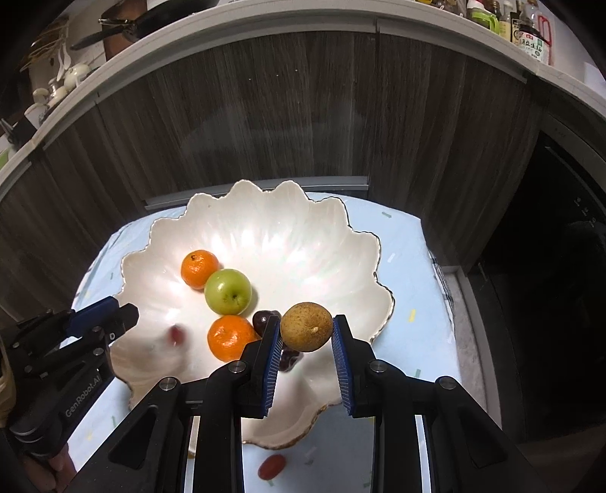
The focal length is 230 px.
Judging by depth only, is the red oval fruit at pixel (x=176, y=335) nearer to the viewer than the brown round fruit at pixel (x=306, y=327)?
A) Yes
B) No
B) No
Pixel (x=184, y=123) — depth?
A) 24.3 centimetres
B) 36.6 centimetres
C) 16.1 centimetres
D) 55.1 centimetres
B) 36.6 centimetres
Estimate the camera's range to pixel (x=243, y=405).
A) 6.0 centimetres
B) 2.9 centimetres
C) 4.2 centimetres
A) 6.0 centimetres
ok so pixel (x=257, y=233) and pixel (x=399, y=332), which one is further away from the camera in this shot
A) pixel (x=257, y=233)
B) pixel (x=399, y=332)
A) pixel (x=257, y=233)
